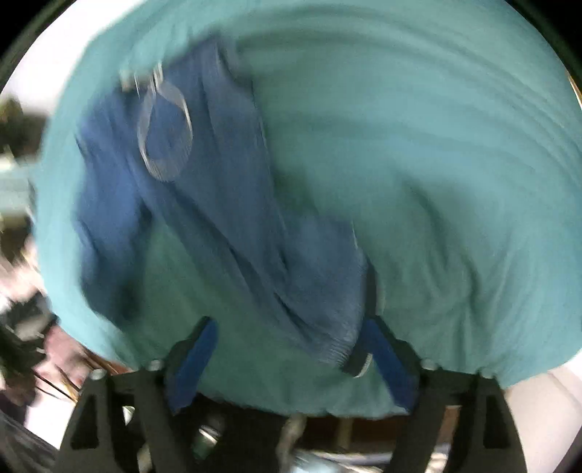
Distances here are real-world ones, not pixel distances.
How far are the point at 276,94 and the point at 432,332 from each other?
0.317 metres

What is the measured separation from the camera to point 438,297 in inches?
7.57

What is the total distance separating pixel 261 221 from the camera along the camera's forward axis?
0.203 meters

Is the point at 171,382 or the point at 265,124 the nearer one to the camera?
the point at 171,382

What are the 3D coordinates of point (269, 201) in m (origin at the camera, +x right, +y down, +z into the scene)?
(-0.019, -0.048, 0.204)

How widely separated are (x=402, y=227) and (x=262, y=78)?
231 millimetres

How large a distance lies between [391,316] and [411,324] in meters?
0.027

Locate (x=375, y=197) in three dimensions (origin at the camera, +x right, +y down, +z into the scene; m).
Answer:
(0.082, -0.054, 0.201)

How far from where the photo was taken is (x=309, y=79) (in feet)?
0.630

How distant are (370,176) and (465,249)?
0.420ft

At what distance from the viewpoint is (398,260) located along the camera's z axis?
0.203 m

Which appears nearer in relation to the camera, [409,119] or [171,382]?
[171,382]

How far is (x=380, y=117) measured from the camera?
183 millimetres

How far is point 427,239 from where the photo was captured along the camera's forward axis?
0.636ft

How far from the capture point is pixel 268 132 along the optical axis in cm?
21.2

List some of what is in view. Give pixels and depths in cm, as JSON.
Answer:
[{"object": "teal sheet", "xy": [436, 181], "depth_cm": 17.9}]

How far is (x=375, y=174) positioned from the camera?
0.644 ft
